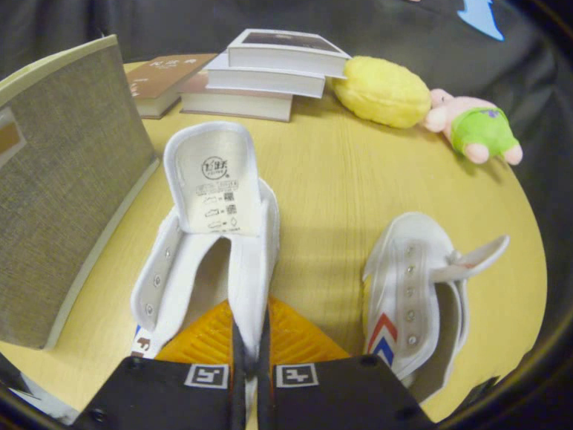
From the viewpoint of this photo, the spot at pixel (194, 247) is 0.147 m away.
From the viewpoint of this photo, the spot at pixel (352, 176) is 0.280 m away.
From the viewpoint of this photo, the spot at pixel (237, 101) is 0.292 m away.
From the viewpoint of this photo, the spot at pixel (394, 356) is 0.103 m away.
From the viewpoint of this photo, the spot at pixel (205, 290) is 0.159 m away.
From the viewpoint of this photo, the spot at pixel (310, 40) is 0.323 m away.
